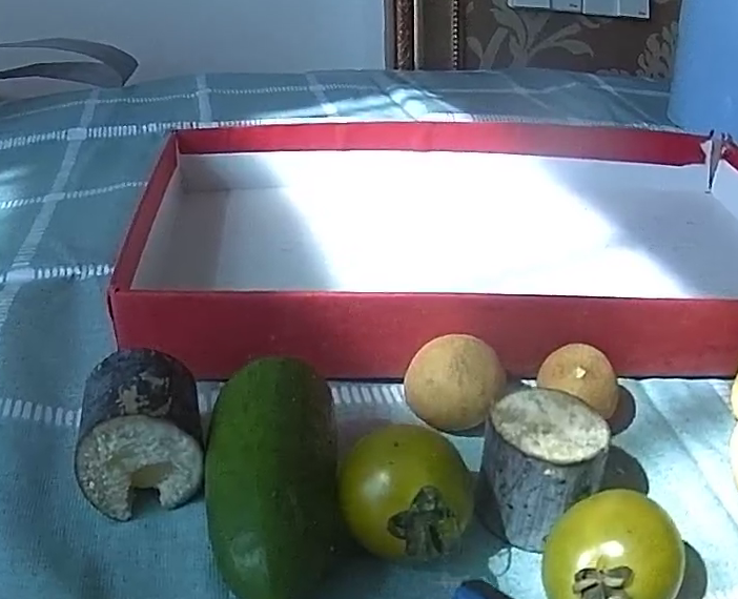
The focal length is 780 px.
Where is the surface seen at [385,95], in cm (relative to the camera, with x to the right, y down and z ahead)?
(1.7, -16.3, 61.6)

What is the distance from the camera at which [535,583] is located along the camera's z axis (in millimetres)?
187

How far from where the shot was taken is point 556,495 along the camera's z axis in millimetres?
186

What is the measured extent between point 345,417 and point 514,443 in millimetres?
70

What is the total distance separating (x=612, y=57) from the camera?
0.820 m

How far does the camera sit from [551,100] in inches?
24.64

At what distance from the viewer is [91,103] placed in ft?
1.891

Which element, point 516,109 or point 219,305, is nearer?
point 219,305

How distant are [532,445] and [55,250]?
24.6cm

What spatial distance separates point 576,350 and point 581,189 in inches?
7.84

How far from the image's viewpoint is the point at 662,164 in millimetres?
431

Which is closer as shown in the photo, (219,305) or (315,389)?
(315,389)

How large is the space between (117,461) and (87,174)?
28.8cm

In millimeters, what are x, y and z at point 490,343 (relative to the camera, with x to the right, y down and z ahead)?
(39, 13, 251)

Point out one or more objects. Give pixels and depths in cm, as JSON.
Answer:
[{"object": "whole cucumber", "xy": [269, 497], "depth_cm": 16.9}]

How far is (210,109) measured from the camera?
1.831ft

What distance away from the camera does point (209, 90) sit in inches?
23.73

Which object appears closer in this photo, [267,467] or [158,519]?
[267,467]
